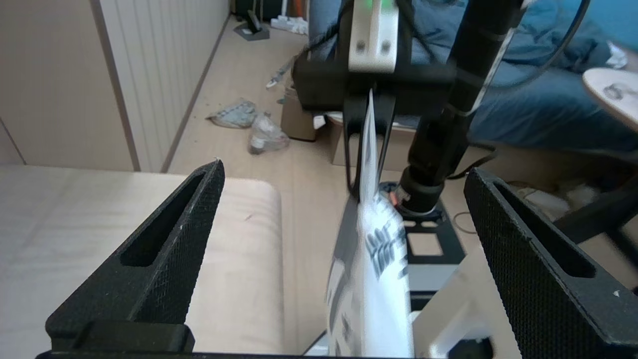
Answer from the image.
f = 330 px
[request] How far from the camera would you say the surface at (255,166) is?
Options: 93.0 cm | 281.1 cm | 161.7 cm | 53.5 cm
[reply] 161.7 cm
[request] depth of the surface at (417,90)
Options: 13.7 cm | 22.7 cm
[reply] 22.7 cm
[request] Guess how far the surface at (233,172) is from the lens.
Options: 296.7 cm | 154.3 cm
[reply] 154.3 cm
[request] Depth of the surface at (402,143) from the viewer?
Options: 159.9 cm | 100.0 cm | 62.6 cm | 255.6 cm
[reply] 159.9 cm
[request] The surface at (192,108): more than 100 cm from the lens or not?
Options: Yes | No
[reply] Yes
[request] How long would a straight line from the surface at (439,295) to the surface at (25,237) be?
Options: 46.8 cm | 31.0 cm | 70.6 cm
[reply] 46.8 cm
